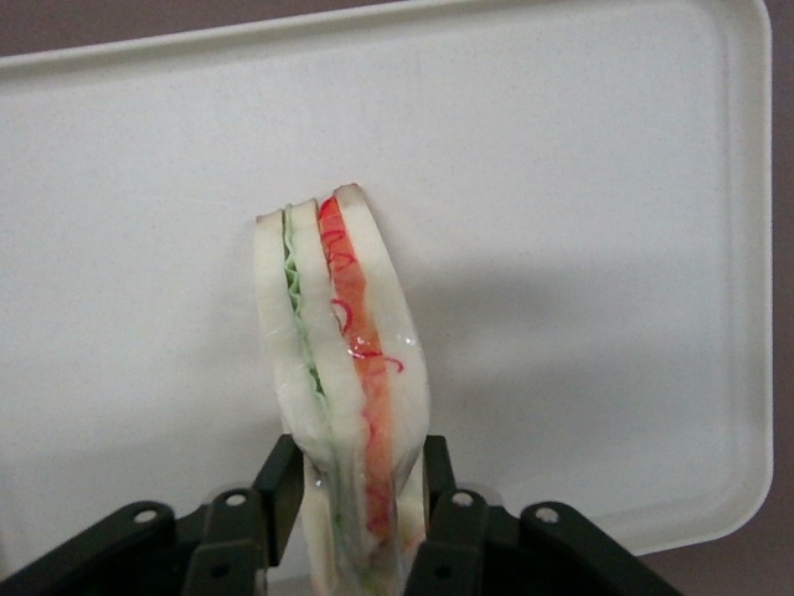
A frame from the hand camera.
Question: In gripper-forward terms, how far away is the tray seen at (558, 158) from the tips (millimeters)? Leave out the unit.
Answer: 66

Question: Work out whether, in its camera frame, the gripper shifts up or down to point straight at the tray.
Answer: up

Question: Should you shift left or right to be lined up with the tray?
Answer: right

